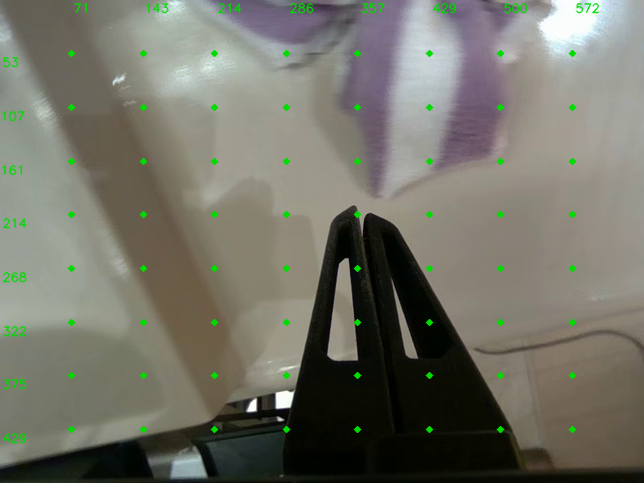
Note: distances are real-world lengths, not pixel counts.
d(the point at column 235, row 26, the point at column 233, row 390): 22.1 cm
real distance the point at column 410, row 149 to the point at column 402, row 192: 2.5 cm
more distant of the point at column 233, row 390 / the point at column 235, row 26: the point at column 233, row 390
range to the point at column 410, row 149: 23.4 cm
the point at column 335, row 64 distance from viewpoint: 22.1 cm
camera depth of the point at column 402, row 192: 24.4 cm
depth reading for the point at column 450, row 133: 22.9 cm
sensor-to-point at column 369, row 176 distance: 24.4 cm
